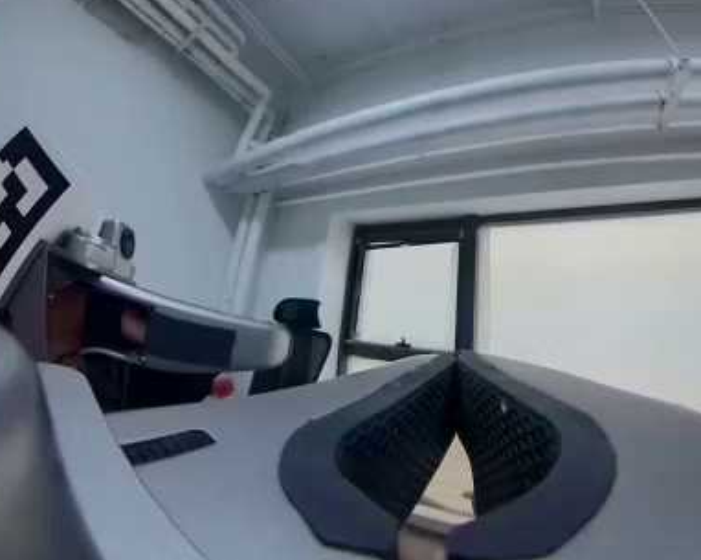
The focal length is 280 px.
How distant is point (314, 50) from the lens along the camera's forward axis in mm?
2066

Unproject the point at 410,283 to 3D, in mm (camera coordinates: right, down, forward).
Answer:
(386, 31, 1831)

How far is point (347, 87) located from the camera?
2.058m

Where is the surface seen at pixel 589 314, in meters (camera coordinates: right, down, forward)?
(1.210, 0.252, 1.108)

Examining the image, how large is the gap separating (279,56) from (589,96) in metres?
2.546

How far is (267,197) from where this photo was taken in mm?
2258

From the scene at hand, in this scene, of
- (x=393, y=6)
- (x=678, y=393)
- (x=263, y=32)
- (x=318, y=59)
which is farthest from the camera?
(x=318, y=59)

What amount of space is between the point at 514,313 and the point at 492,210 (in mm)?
623

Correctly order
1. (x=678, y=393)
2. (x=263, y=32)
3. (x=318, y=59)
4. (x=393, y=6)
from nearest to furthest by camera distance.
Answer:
(x=678, y=393), (x=393, y=6), (x=263, y=32), (x=318, y=59)

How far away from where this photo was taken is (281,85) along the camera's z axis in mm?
2396

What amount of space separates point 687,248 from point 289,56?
342.9 centimetres

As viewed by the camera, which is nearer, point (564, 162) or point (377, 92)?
point (564, 162)

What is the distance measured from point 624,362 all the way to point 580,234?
75.9 centimetres

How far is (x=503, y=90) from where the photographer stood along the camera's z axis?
761 millimetres

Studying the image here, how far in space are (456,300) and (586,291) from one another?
2.504ft

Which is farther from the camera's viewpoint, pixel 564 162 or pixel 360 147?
pixel 360 147

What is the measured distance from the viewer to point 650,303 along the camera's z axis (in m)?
0.887

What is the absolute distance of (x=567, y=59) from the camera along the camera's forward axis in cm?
91.0

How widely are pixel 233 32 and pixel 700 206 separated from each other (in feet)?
11.307

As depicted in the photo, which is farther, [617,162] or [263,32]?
[263,32]

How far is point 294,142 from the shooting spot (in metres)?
1.510

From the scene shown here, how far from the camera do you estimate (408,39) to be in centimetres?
168.2

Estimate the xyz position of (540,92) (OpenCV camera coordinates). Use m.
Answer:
(0.656, -0.683, 0.691)
